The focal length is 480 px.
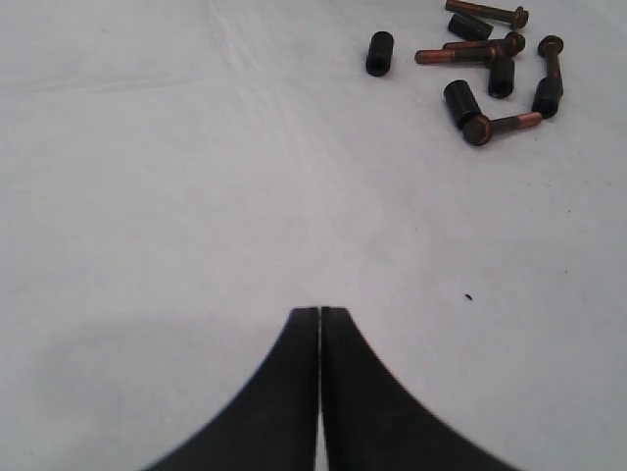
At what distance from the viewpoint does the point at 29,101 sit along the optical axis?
277 mm

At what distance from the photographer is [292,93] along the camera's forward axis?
333mm

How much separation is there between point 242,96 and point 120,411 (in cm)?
20.4

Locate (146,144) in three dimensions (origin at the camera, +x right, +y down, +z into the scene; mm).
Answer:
(-95, -40, 277)

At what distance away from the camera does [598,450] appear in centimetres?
22.4

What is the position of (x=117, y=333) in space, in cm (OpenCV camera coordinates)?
(-8.5, 5.1, 20.9)

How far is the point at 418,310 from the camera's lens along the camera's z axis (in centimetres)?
24.9

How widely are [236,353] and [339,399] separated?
145 mm

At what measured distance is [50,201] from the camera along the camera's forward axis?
0.241m

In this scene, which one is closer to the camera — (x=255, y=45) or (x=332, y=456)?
(x=332, y=456)

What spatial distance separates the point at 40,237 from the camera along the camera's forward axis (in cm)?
22.8

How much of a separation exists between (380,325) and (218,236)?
0.306 ft

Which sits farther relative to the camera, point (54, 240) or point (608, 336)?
point (608, 336)

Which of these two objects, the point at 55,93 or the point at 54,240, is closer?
the point at 54,240

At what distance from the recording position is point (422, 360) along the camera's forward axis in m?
0.233

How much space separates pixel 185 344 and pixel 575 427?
185 millimetres

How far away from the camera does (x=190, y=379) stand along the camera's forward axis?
0.204m

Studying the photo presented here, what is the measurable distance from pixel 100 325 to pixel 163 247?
0.046m

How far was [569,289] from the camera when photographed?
280 millimetres

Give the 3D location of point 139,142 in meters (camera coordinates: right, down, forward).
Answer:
(-0.099, -0.041, 0.277)

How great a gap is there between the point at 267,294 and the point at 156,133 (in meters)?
0.121

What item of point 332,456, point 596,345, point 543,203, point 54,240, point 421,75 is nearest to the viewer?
point 332,456

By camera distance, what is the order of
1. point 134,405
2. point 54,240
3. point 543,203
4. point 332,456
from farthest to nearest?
point 543,203
point 54,240
point 134,405
point 332,456
